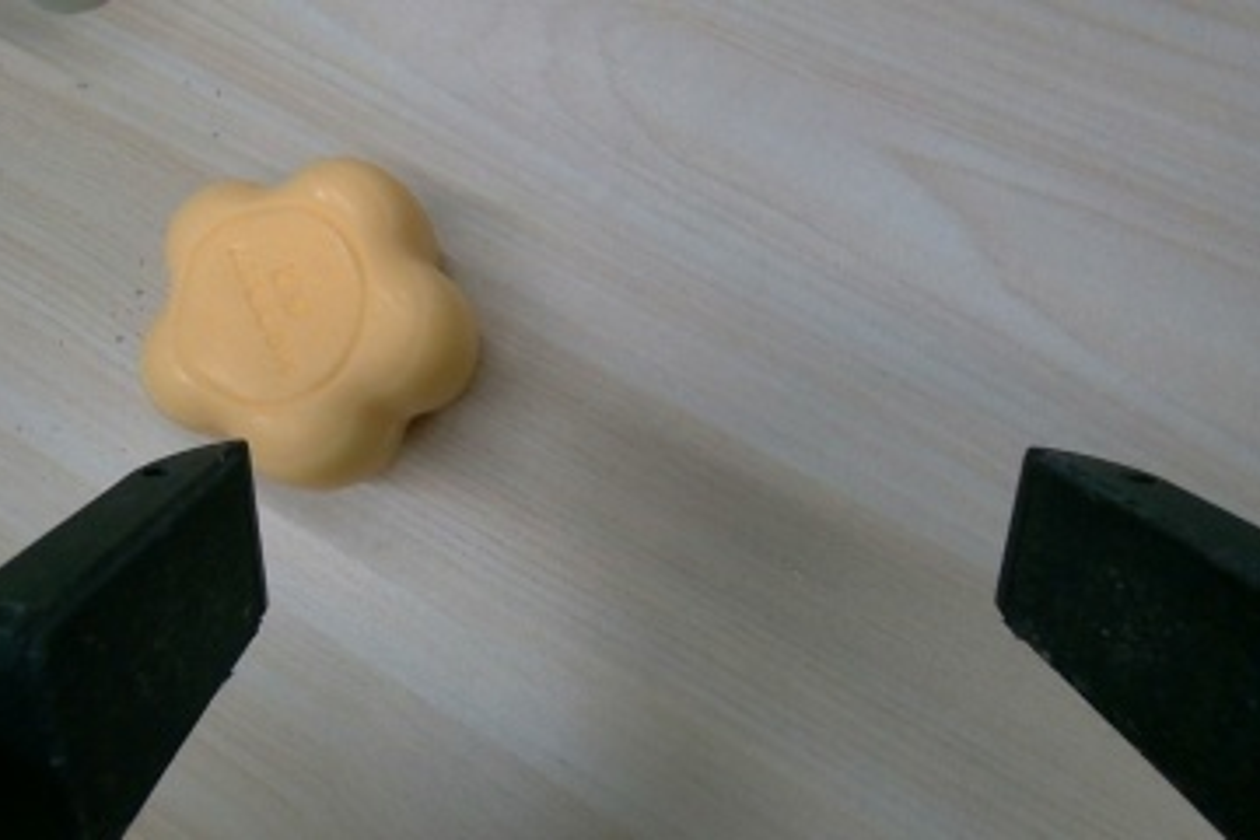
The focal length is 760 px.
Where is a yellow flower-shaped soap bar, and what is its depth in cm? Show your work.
Location: (309, 348)
Edges: (190, 424), (418, 207)
Size in the image = sqrt((418 - 190)^2 + (424 - 207)^2) = 315 px
Real size: about 6.0 cm
Depth = focal length * real size / size in the image = 760 * 6.0 / 315 = 14.5 cm
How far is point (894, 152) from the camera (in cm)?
15.9
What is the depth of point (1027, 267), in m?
0.15
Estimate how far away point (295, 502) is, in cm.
17.1
